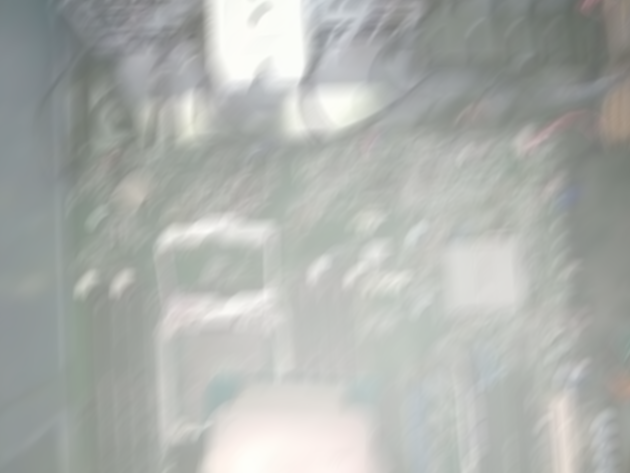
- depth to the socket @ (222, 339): 354mm
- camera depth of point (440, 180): 377mm
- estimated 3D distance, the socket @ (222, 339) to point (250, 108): 147mm
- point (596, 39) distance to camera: 313mm
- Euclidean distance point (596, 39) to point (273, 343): 240mm
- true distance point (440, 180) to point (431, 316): 84mm
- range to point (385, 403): 362mm
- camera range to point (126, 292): 347mm
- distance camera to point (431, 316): 372mm
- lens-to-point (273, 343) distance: 358mm
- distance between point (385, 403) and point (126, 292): 168mm
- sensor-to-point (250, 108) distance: 380mm
